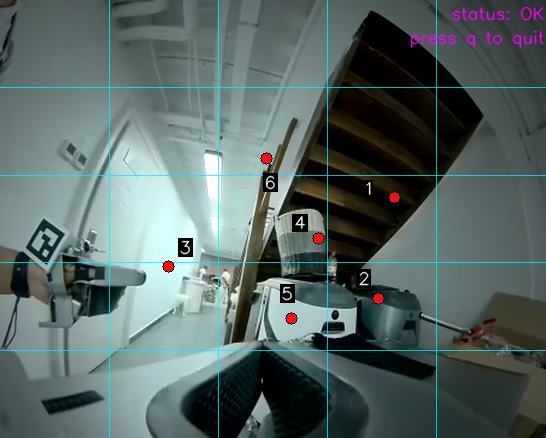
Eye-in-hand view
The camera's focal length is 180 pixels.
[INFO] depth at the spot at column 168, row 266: 2.66 m
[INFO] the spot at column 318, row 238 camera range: 1.17 m
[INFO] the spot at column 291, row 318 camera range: 0.83 m
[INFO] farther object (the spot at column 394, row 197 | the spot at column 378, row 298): the spot at column 394, row 197
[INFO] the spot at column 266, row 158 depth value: 2.14 m
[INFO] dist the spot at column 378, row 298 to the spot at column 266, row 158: 1.82 m
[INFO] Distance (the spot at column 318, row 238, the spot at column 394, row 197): 0.97 m
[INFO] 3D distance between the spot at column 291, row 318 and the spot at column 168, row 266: 2.59 m
